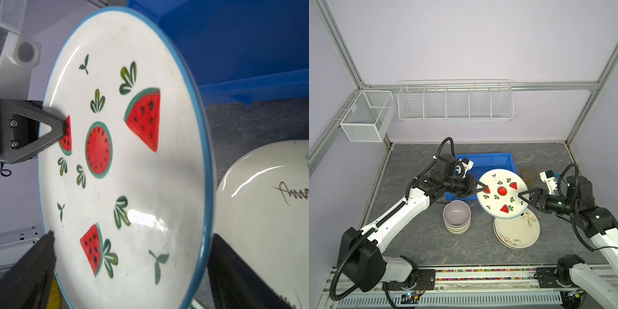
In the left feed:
Q1. remaining gripper advance to the plate near 120,160?
A1. 5.1 cm

Q2. hand lined up w/ the plate near 120,160 to within 3 cm?
A2. yes

